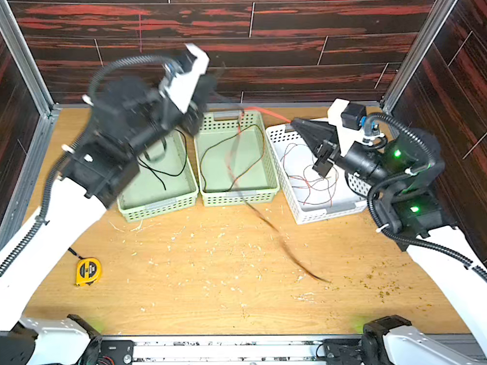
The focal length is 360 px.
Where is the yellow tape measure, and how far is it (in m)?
(88, 270), 0.859 m
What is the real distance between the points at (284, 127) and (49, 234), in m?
0.778
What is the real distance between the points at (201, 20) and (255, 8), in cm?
15.0
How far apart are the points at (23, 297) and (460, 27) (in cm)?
111.4
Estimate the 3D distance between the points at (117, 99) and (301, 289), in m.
0.668
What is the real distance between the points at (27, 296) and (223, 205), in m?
0.608
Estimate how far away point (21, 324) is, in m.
0.496
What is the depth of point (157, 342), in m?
0.786
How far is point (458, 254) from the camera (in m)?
0.473
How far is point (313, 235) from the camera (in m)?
0.929
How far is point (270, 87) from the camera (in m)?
1.213
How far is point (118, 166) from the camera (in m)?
0.475
